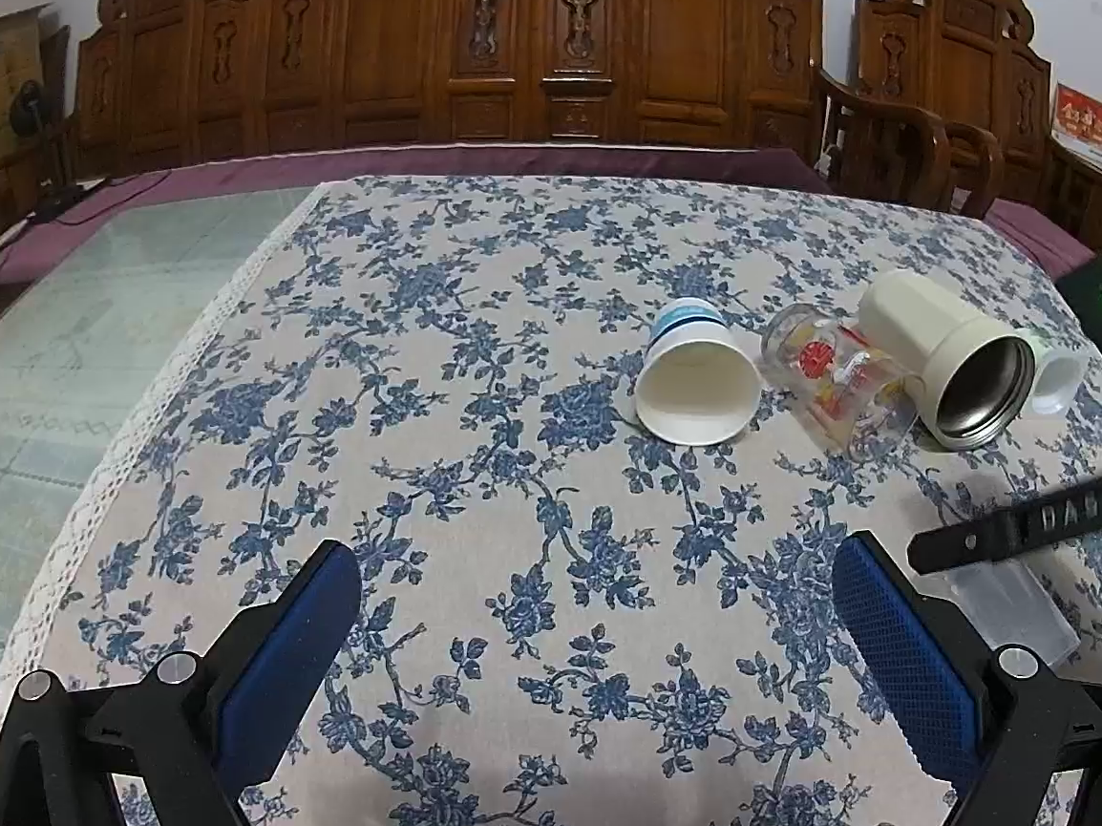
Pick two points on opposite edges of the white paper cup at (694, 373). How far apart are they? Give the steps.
Real span ≈ 7.0 cm
Endpoints: (644, 358), (760, 394)
Span in the image = √((760 - 644)² + (394 - 358)²) = 121 px
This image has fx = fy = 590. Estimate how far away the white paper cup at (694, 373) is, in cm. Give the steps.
Depth = focal length · real span / span in the image = 590 · 7.0 / 121 = 34.1 cm
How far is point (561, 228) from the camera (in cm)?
59.1
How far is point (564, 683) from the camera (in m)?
0.222
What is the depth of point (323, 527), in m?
0.276
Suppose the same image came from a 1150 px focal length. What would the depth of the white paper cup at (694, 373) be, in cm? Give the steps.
Depth = focal length · real span / span in the image = 1150 · 7.0 / 121 = 66.5 cm
